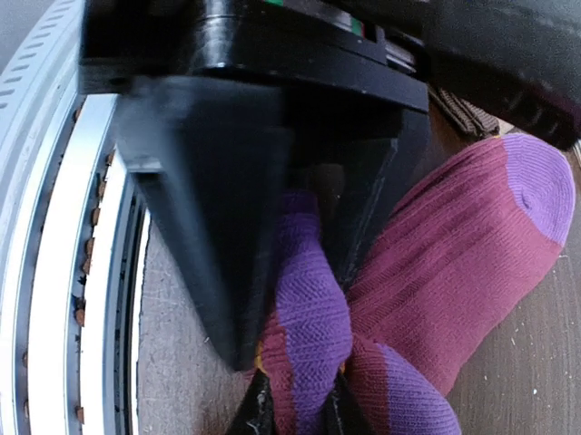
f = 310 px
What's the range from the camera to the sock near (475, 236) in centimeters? About 12.5 centimeters
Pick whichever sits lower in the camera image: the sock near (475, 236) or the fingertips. The fingertips
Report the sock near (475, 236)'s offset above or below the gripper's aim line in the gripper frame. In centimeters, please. Up by 2.9 centimeters
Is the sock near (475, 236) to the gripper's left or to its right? Right
